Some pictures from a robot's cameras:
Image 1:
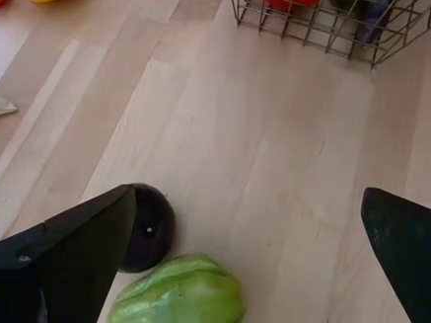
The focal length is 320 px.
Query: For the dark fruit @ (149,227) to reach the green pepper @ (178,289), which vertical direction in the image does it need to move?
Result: Down.
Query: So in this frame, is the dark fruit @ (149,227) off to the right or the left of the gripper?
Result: Left.
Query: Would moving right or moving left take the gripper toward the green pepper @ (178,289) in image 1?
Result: Left.
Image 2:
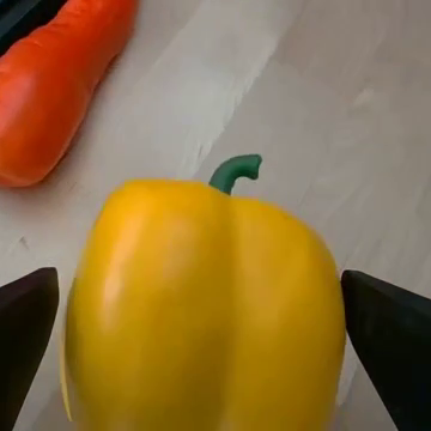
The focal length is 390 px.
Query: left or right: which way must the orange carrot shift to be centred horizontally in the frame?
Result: Right.
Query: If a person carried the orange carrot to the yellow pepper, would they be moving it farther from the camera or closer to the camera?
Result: Closer.
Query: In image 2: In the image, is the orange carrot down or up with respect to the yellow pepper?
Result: Up.
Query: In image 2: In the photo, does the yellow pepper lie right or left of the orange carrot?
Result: Right.
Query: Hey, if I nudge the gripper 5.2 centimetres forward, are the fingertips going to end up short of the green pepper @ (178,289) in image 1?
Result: Yes.
